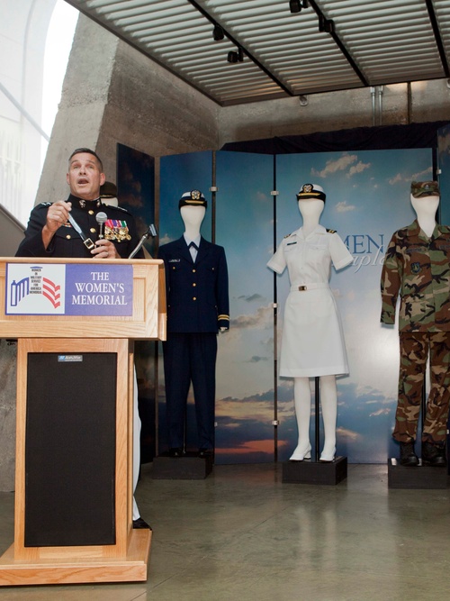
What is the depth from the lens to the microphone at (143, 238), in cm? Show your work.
Edges: (154, 224), (130, 259)
Real size parallel to the image plane: about 16.5 cm
Size in the image = sqrt((154 - 130)^2 + (259 - 224)^2) = 42 px
Focal length: about 700 px
Distance = focal length * real size / size in the image = 700 * 16.5 / 42 = 275.0 cm
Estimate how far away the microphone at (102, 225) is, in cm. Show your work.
Edges: (100, 211), (104, 238)
Real size parallel to the image plane: about 11.5 cm
Size in the image = sqrt((104 - 100)^2 + (238 - 211)^2) = 27 px
Distance = focal length * real size / size in the image = 700 * 11.5 / 27 = 298.1 cm
